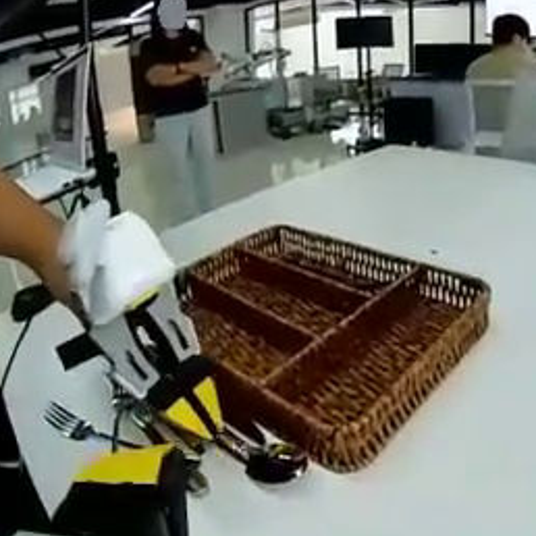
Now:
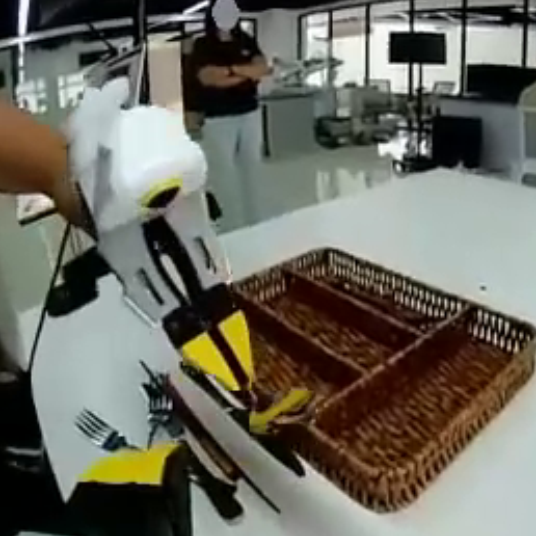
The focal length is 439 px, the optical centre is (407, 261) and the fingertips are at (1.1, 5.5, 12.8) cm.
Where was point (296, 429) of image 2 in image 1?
[251, 393]
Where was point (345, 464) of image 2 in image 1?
[301, 423]
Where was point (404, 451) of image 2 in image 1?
[360, 410]
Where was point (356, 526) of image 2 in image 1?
[315, 484]
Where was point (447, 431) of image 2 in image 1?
[399, 384]
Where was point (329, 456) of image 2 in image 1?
[284, 417]
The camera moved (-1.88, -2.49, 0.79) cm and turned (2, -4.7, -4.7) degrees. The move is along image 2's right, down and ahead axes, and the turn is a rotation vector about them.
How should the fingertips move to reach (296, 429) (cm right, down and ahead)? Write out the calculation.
In image 1: (251, 393)
Lens distortion: too large to triangulate
Depth ≈ 34.2 cm
Right of the camera ≈ -9.4 cm
Down from the camera ≈ 14.1 cm
Offset = (right, down, depth) - fingertips = (-9.4, 14.1, 34.2) - (1.1, 5.5, 12.8) = (-10.5, 8.6, 21.4) cm
Would closing now pinch that exact spot? no
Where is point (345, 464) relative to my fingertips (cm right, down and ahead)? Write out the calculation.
In image 1: (301, 423)
Lens distortion: too large to triangulate
Depth ≈ 30.7 cm
Right of the camera ≈ -4.7 cm
Down from the camera ≈ 15.5 cm
Offset = (right, down, depth) - fingertips = (-4.7, 15.5, 30.7) - (1.1, 5.5, 12.8) = (-5.8, 10.0, 17.9) cm
Would closing now pinch that exact spot? no
